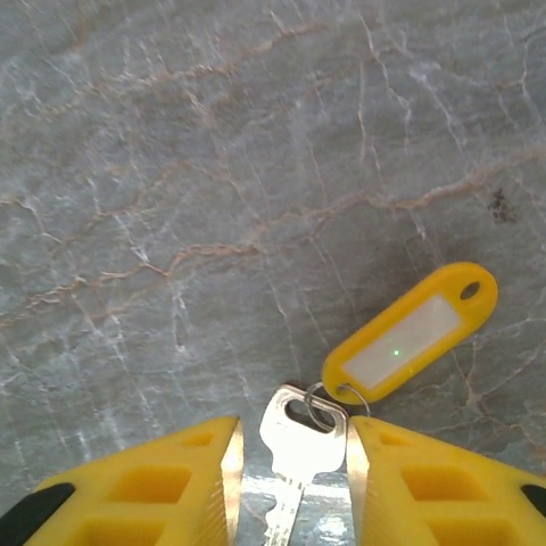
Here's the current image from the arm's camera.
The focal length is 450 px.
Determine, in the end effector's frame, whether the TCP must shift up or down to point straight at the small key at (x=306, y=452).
down
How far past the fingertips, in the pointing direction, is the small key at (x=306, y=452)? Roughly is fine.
2 centimetres
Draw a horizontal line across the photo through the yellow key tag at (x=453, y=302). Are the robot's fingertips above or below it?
below
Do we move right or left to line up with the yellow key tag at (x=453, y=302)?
right
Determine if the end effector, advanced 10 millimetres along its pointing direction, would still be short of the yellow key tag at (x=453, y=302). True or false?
true
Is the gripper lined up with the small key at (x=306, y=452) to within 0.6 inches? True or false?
false
